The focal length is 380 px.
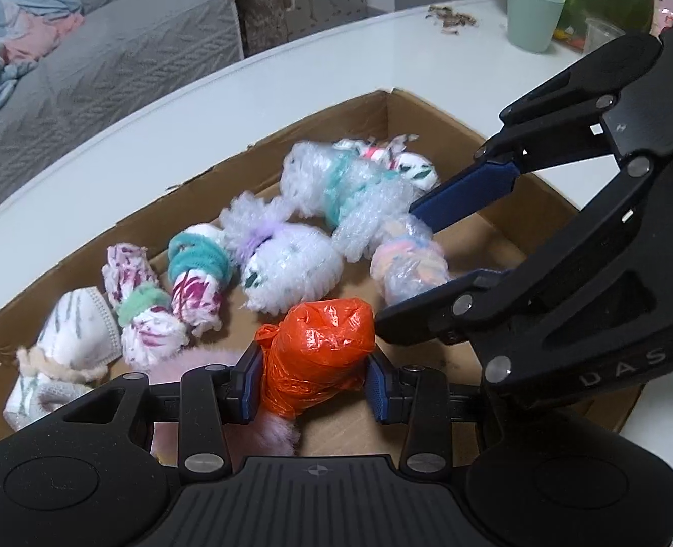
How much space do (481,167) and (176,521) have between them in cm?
14.7

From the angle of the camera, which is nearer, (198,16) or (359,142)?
(359,142)

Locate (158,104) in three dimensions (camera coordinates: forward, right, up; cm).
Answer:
(32.4, -17.9, 17.2)

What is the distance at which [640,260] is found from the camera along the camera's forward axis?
5.7cm

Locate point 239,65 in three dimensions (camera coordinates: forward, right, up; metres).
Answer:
(0.353, -0.103, 0.225)

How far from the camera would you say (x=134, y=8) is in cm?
76.6

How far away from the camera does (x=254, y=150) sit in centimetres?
20.5

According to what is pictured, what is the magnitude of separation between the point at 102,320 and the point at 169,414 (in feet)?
0.343

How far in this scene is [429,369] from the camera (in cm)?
10.6

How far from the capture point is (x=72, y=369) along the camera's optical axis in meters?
0.152

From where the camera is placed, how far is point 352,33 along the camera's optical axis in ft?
1.256

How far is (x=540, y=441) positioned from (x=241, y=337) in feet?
0.502

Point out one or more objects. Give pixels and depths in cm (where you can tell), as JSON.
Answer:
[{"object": "pale green cup", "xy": [533, 15], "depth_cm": 31.8}, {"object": "cardboard box", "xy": [419, 106], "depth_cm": 21.2}, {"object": "teal band", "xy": [344, 192]}, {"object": "white tabletop", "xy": [218, 101], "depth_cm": 31.6}]

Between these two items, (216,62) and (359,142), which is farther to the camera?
(216,62)

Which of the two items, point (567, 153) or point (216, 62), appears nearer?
point (567, 153)

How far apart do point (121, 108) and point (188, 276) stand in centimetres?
91.0

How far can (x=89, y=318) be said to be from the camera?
163mm

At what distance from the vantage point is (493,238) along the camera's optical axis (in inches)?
8.38
